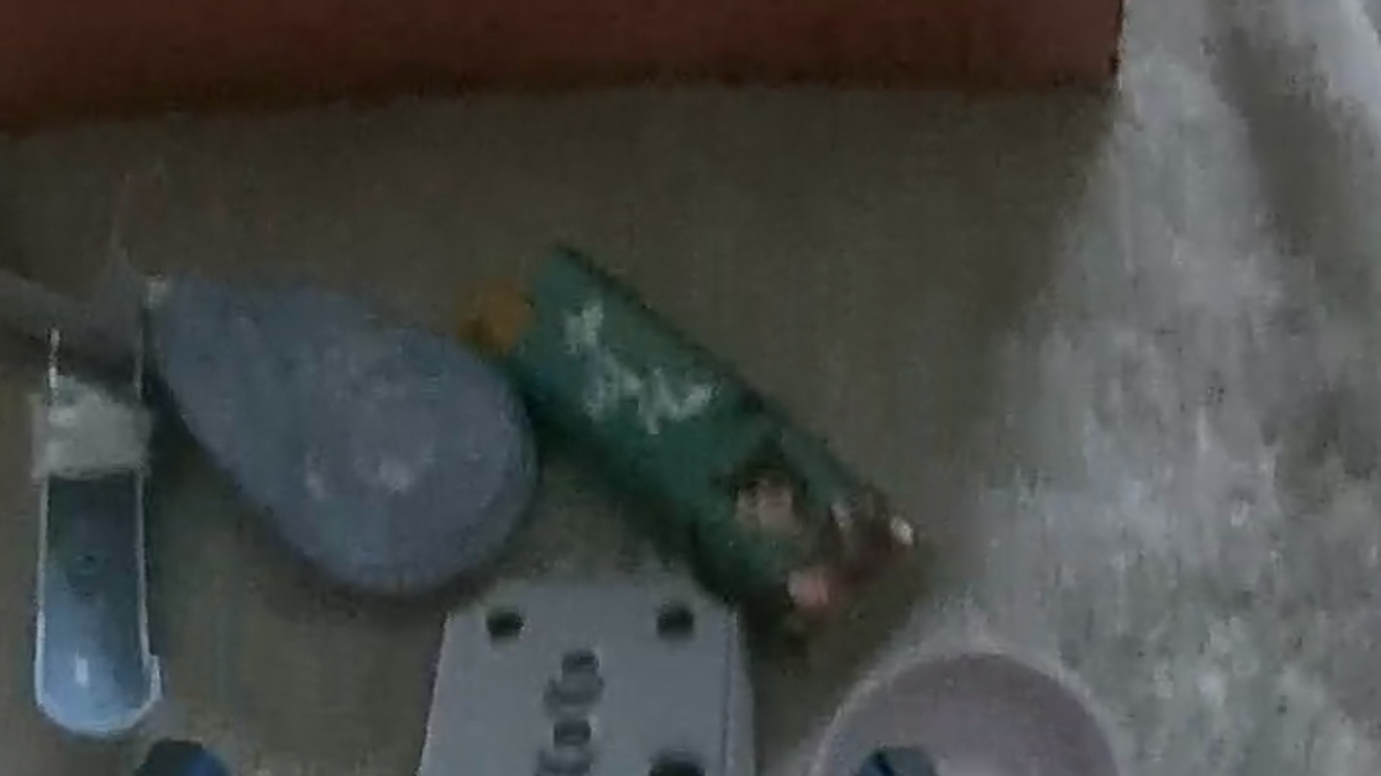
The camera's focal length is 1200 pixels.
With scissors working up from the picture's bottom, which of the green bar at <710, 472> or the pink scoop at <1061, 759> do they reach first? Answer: the pink scoop
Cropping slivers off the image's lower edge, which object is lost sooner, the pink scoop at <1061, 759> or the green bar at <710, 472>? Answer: the pink scoop
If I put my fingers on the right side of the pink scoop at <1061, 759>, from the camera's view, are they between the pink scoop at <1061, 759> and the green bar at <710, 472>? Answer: no
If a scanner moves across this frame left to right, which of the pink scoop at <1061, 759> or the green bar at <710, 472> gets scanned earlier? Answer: the green bar
